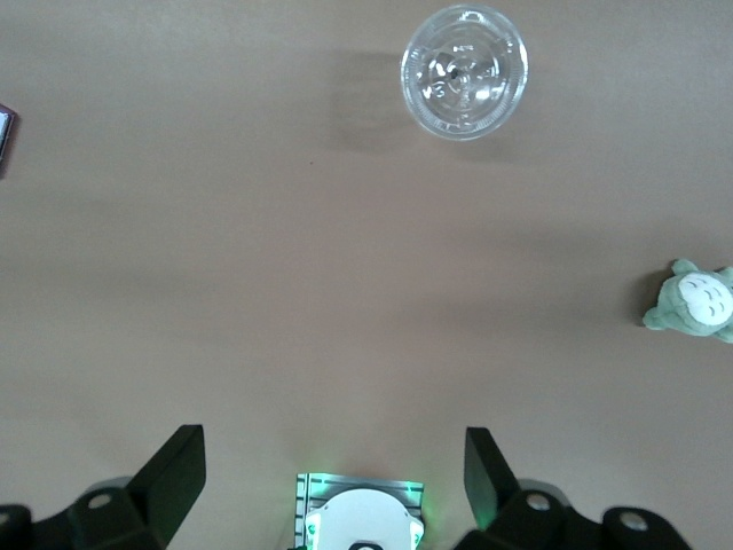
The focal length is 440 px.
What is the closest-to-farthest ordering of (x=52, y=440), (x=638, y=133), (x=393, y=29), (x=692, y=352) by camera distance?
1. (x=393, y=29)
2. (x=638, y=133)
3. (x=692, y=352)
4. (x=52, y=440)

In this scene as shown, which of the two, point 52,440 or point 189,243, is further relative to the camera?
point 52,440

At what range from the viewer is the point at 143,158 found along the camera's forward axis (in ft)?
1.671

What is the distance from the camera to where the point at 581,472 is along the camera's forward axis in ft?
2.185

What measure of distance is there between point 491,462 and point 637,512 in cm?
3.6

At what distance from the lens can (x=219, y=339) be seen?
59.4cm

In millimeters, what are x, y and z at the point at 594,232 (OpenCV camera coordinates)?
(272, -54, 532)

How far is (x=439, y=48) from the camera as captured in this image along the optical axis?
0.345 meters

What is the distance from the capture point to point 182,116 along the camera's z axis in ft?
1.614

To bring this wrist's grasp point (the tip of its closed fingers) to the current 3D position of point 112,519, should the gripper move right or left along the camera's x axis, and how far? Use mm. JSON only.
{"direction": "left", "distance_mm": 47}

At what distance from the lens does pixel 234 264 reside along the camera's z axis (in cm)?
55.5

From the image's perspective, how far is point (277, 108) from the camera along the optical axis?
1.599 feet

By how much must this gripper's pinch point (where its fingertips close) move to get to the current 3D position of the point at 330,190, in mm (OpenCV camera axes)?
(-35, -160, 356)

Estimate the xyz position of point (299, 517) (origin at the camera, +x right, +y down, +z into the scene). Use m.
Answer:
(-0.113, 0.389, 0.712)

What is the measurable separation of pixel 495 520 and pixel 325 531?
629 mm

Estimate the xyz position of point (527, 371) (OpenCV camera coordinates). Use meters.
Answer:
(0.216, 0.130, 0.604)

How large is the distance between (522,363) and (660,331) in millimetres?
182

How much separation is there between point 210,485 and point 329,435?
21.5 centimetres

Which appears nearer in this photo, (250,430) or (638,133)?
(638,133)

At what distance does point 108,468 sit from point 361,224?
553 millimetres

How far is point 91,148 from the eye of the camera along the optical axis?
50.6 cm

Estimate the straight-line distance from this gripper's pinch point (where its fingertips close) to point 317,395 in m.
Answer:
0.477

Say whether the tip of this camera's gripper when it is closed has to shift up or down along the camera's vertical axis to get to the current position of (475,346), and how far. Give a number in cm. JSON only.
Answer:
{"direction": "down", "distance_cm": 3.3}

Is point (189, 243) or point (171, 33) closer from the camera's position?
point (171, 33)

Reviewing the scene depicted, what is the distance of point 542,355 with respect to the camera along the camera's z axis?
595mm

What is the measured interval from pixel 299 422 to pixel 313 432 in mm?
27

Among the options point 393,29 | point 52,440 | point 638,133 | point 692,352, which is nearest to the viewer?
point 393,29
